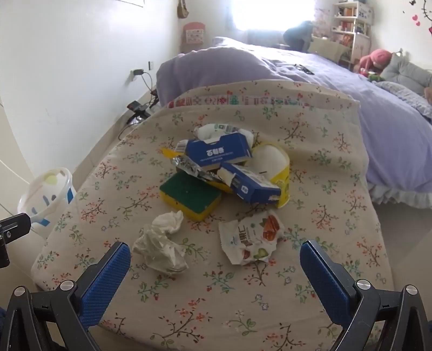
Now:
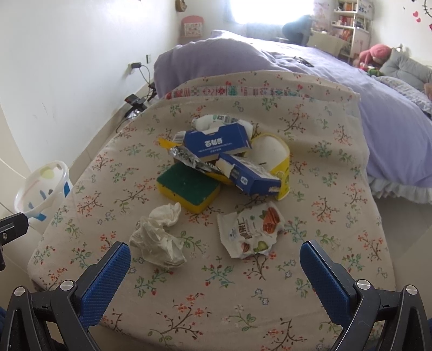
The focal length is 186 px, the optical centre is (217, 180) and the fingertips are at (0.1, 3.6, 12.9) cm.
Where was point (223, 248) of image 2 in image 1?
[224, 255]
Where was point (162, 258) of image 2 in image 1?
[165, 264]
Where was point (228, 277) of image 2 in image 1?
[229, 283]
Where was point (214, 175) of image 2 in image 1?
[216, 184]
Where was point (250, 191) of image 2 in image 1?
[251, 199]
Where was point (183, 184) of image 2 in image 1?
[186, 192]
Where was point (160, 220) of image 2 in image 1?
[163, 227]
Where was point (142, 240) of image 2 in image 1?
[145, 247]
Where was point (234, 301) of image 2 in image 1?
[234, 306]
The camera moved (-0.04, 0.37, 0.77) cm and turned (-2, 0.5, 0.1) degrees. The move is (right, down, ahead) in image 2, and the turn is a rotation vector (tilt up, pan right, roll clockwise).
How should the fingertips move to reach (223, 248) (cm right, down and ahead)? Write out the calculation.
In image 1: (224, 255)
Lens distortion: small
With the camera's turn undone = (224, 255) rotated by (2, -0.5, -0.1) degrees = (222, 248)
Parallax in x = 222 - 223 = -1 px, too small to triangulate
Depth by eye ≈ 25.5 cm
Right of the camera ≈ 0.9 cm
Down from the camera ≈ 9.8 cm
Offset = (right, down, depth) - fingertips = (0.9, 9.8, 25.5) - (0.1, 3.6, 12.9) = (0.8, 6.2, 12.6) cm
Would the fingertips close on that exact spot? no
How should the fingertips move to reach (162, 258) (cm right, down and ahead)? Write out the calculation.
In image 1: (165, 264)
Lens distortion: too large to triangulate
Depth by eye ≈ 22.9 cm
Right of the camera ≈ -7.3 cm
Down from the camera ≈ 10.6 cm
Offset = (right, down, depth) - fingertips = (-7.3, 10.6, 22.9) - (0.1, 3.6, 12.9) = (-7.4, 7.0, 10.0) cm
Would the fingertips close on that exact spot? no
